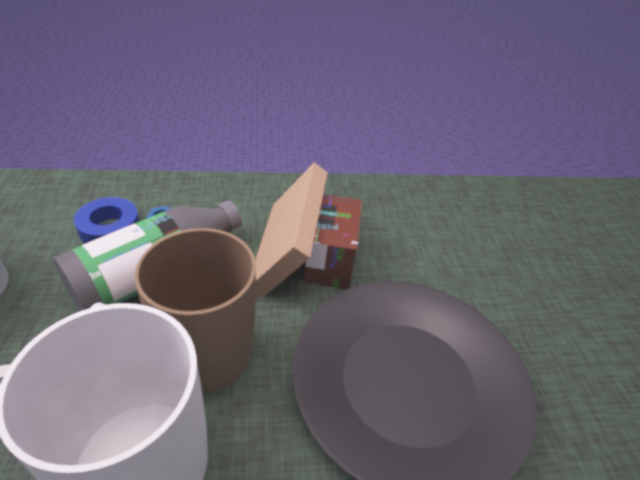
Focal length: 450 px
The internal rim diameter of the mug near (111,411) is 8.9 cm.
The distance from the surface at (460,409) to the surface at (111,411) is 26.4 cm.
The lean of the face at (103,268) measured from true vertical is 52°.
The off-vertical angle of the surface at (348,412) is 68°.
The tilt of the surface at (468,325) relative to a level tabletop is 18°.
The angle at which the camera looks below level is 43°.
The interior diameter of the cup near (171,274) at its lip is 7.5 cm.
